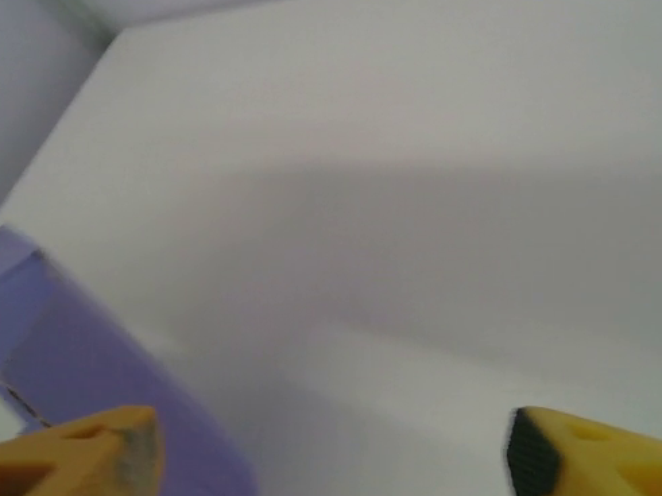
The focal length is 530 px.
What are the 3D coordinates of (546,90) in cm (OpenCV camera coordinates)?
(14.7, -10.7, 35.4)

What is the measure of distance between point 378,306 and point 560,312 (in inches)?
4.30

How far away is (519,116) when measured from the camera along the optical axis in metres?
0.354

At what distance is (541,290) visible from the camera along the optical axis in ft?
0.958

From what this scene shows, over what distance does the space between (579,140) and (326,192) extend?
182 millimetres

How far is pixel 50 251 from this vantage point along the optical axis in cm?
58.3

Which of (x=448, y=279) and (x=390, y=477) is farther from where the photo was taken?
(x=448, y=279)

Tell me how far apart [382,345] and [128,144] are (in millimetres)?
432

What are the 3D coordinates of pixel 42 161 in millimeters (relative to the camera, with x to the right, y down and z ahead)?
(-396, -119, 715)

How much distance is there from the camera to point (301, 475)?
31.1 centimetres

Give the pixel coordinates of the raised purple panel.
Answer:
(99, 360)

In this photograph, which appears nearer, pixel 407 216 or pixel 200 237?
pixel 407 216

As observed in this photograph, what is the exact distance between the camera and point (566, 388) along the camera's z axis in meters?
0.262

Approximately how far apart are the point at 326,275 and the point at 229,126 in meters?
0.230

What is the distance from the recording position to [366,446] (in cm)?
30.0

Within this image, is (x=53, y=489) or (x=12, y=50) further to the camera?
(x=12, y=50)

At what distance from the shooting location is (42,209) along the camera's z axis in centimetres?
64.4

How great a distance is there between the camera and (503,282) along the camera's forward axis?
0.305 meters
